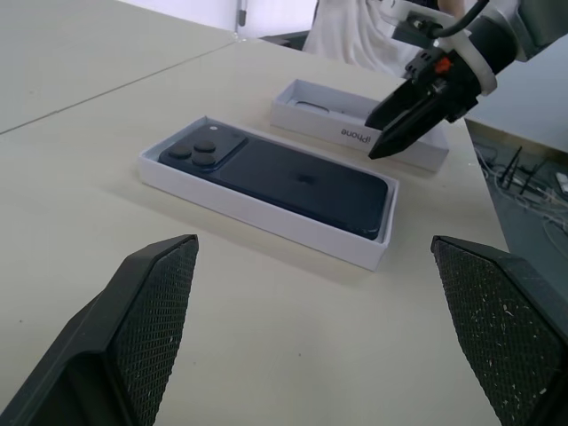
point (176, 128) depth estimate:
32.7 cm
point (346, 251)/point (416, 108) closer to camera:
point (346, 251)
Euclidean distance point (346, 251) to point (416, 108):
15.3 cm
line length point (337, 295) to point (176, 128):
22.4 cm
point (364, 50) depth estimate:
95.5 cm
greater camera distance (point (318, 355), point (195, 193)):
point (195, 193)
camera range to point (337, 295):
19.7 cm
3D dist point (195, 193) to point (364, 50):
89.0 cm
